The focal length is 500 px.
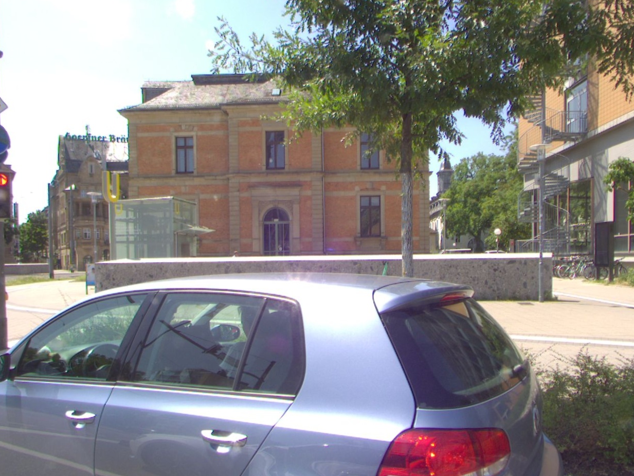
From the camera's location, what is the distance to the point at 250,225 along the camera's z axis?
1294 inches

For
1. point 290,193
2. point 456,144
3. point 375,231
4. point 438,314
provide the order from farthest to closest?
point 375,231
point 290,193
point 456,144
point 438,314

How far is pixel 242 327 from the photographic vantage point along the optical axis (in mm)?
3159

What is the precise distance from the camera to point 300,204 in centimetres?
3278

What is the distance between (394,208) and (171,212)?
15.0 meters

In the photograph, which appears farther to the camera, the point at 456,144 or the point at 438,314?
the point at 456,144

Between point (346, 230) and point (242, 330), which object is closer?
point (242, 330)

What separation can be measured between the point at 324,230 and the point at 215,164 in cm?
841

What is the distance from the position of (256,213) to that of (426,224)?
36.3ft

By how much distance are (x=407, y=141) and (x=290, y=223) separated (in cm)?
2798

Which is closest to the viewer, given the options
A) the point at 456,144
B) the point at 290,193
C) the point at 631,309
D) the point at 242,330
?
the point at 242,330

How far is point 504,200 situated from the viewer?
63475mm

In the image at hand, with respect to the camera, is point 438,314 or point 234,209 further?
point 234,209

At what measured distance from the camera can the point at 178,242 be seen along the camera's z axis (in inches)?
979

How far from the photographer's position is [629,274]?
936 inches

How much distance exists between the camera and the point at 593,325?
32.1 ft

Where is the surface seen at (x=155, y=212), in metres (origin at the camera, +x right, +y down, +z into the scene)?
(-7.92, -1.19, 24.65)

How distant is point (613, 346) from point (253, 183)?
89.0 feet

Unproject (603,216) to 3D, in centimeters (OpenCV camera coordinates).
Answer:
(1539, -111, 2747)

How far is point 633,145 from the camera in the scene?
82.1 feet

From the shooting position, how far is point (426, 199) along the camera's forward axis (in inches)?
1310

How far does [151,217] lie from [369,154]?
70.4 feet

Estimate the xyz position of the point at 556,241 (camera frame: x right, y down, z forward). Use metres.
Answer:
(13.31, 0.22, 28.42)
